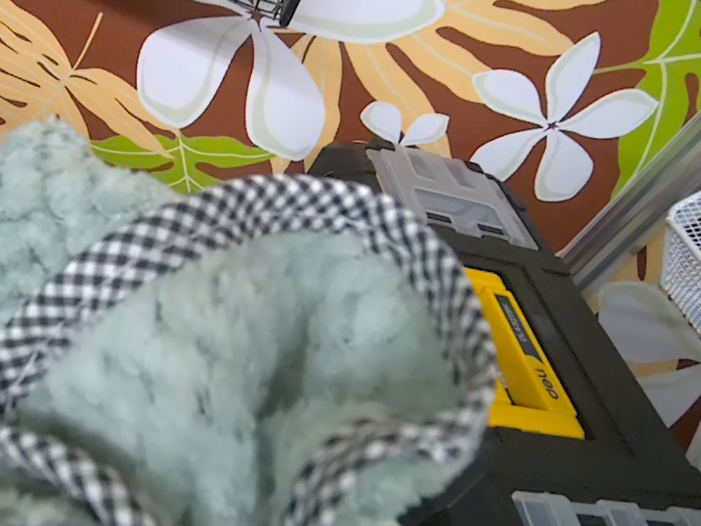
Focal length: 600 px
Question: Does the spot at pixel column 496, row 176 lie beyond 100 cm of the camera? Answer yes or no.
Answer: No

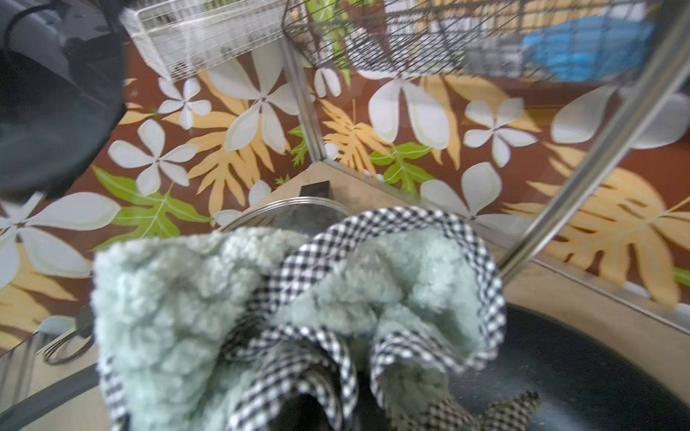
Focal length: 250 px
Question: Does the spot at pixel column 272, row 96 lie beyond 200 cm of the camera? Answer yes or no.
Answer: No

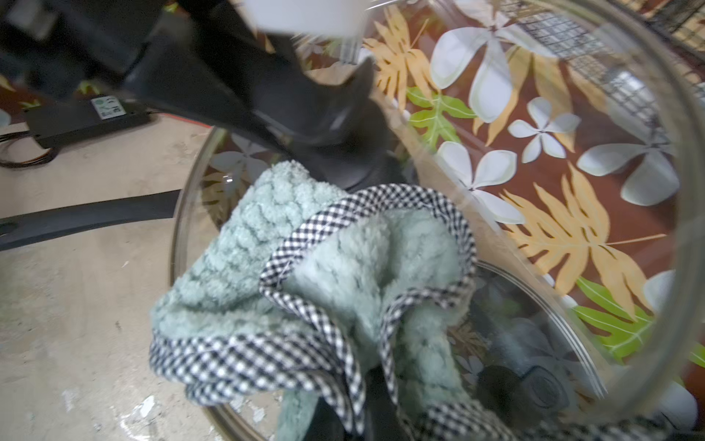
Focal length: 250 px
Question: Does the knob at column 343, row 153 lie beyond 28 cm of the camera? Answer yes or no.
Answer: No

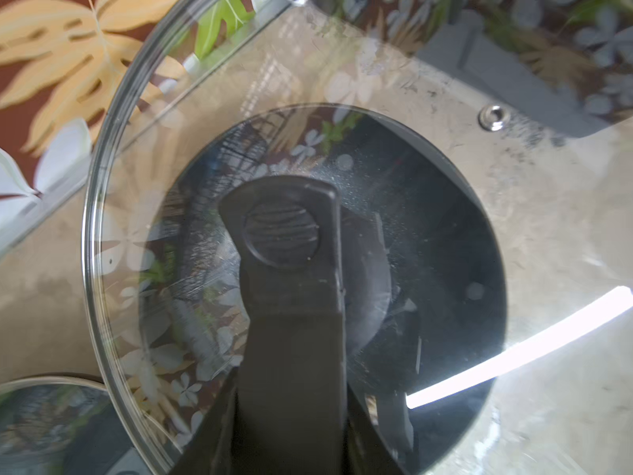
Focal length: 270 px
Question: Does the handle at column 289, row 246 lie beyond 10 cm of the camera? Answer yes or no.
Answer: No

